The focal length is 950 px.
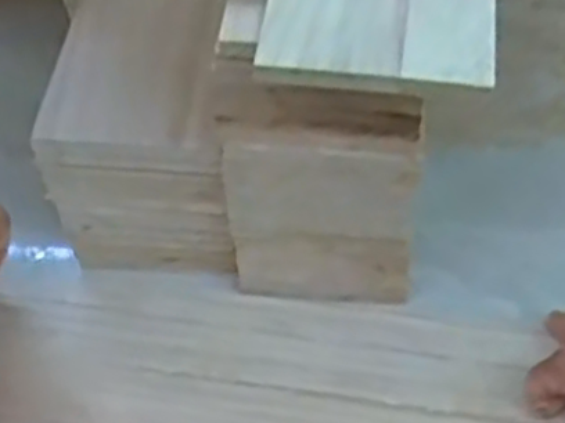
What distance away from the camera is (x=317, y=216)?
443 mm

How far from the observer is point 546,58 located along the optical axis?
51.1cm

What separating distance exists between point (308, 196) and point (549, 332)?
143 mm

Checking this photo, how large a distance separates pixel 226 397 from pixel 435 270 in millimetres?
136

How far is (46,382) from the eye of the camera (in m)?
0.465

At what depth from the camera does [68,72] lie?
18.28 inches

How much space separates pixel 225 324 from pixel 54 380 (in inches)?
3.49

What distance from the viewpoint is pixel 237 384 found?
45.8 centimetres

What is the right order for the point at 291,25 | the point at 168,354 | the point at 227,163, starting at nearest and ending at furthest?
the point at 291,25 → the point at 227,163 → the point at 168,354

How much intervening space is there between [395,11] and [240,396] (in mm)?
198

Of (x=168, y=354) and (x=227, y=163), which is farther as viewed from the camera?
(x=168, y=354)

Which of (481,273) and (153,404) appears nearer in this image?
(153,404)

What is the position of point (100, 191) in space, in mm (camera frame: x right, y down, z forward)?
(-89, -10, 464)

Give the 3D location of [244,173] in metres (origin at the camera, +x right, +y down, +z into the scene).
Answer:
(-0.017, -0.017, 0.427)

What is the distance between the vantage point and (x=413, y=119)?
39.5 cm

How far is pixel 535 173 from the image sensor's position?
1.778 feet

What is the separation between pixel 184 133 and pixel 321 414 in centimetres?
14.8

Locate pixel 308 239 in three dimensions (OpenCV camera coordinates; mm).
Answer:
(12, 14, 462)

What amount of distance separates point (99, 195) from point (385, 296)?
0.505 feet

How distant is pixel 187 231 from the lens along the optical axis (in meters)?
0.476

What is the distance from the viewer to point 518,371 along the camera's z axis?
456 mm

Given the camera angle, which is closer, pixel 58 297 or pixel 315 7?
pixel 315 7

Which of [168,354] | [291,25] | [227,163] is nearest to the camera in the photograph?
[291,25]
